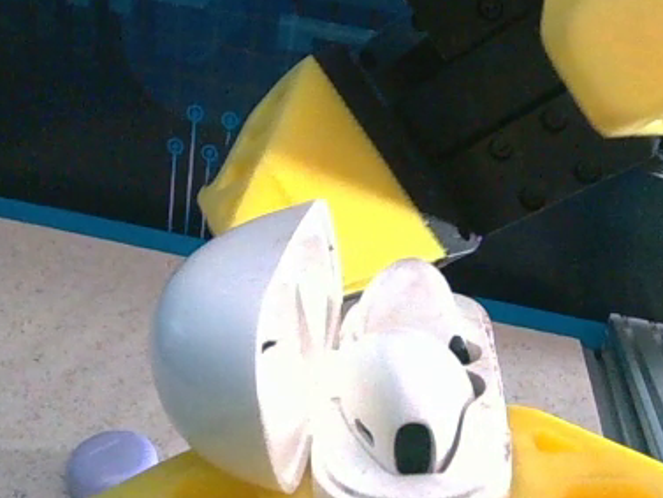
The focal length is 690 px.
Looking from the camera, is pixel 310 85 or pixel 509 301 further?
pixel 509 301

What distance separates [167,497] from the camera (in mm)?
70

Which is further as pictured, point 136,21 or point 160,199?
point 160,199

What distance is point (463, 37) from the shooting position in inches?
6.21

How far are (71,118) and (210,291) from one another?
0.729 metres

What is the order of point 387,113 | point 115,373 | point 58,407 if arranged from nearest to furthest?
point 387,113 → point 58,407 → point 115,373

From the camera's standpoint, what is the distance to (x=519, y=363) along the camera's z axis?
59.3 cm

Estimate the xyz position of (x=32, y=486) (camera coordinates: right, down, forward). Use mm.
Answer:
(-170, 135, 421)

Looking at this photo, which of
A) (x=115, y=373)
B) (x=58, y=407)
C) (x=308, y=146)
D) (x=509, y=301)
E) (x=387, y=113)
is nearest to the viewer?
(x=308, y=146)

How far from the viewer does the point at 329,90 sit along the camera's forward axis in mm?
158

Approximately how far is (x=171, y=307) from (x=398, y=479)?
0.028 metres

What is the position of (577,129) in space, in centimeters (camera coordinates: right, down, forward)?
(5.8, -2.8, 15.5)

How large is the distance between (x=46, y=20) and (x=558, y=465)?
74.3 cm

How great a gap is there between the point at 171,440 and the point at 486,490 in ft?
1.413

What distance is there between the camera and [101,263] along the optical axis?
66.6cm

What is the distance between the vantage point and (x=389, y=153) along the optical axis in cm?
16.5

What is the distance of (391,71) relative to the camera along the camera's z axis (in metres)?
0.181

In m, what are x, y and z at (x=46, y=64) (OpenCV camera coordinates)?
(-0.289, -0.190, 0.718)

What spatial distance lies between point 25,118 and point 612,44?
2.516 ft

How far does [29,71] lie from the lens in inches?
28.55

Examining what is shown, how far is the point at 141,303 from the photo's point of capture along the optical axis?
611mm

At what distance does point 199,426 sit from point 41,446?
431 millimetres

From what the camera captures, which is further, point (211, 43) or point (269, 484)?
point (211, 43)
